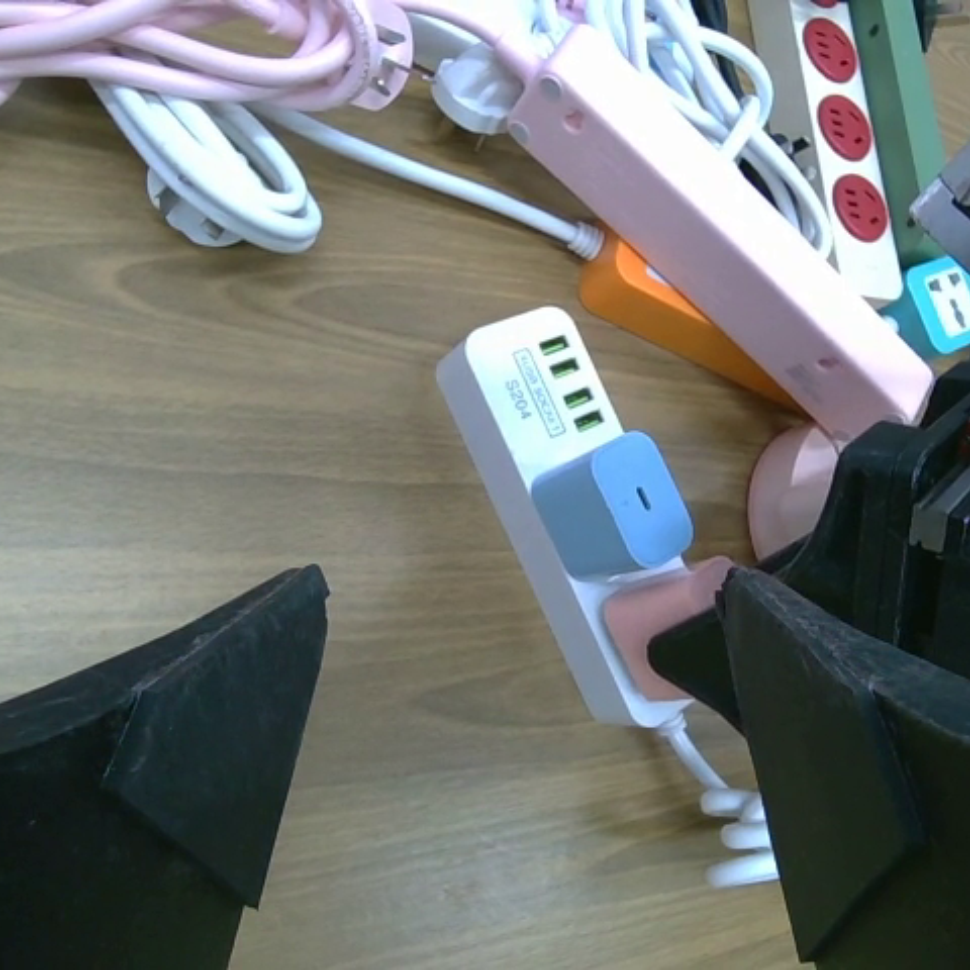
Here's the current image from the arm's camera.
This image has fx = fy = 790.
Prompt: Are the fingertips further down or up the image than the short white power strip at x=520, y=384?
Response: The fingertips are further down in the image.

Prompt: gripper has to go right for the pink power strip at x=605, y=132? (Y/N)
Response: Y.

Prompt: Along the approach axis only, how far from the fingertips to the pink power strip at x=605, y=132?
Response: 19.1 cm more.

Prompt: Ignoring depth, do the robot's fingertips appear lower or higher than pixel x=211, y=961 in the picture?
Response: The robot's fingertips are higher in the picture.

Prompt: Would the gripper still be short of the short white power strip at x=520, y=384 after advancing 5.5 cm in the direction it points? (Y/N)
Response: Y.

